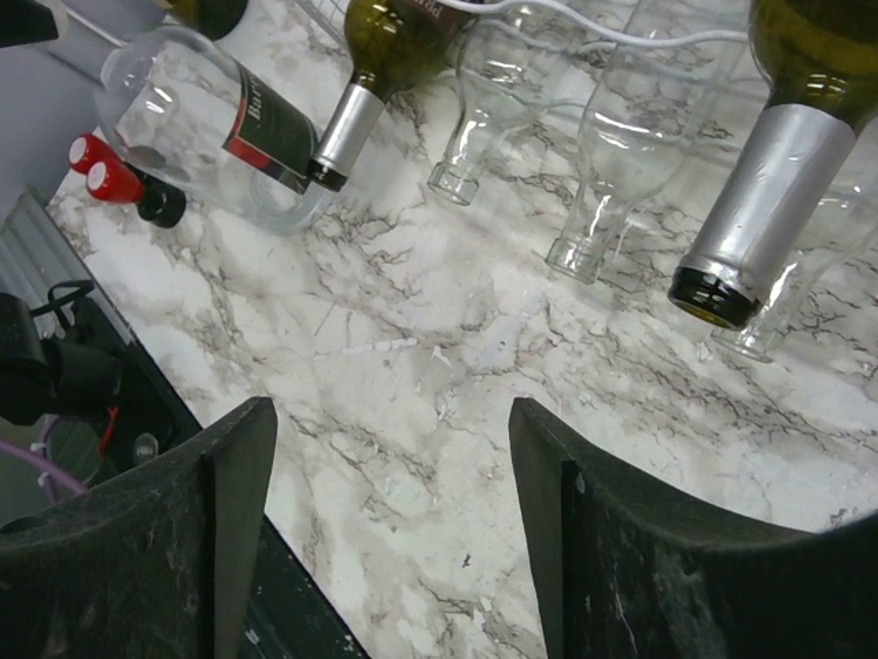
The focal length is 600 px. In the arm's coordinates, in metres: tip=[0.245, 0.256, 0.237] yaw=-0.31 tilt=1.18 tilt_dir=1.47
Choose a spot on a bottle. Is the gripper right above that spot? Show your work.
Bottle: at (859, 58)
Where the gripper would land: (582, 453)
Offset right in the image ~ 0.123 m
Offset up in the image ~ 0.104 m
Image right, in the arm's axes = (cos(yaw), sin(yaw)) = (cos(-0.31), sin(-0.31)) = (0.952, -0.305)
Image up, in the arm's axes = (-sin(yaw), cos(yaw)) = (0.305, 0.952)
Move = offset right * image right + offset up * image up = 0.123 * (0.952, -0.305) + 0.104 * (0.305, 0.952) = (0.149, 0.061) m
New position = tip + move = (0.245, 0.256) + (0.149, 0.061) = (0.394, 0.317) m
Length of the move = sqrt(0.149**2 + 0.061**2) = 0.161 m
Lined up (within 0.02 m)? 0.161 >= 0.02, so no
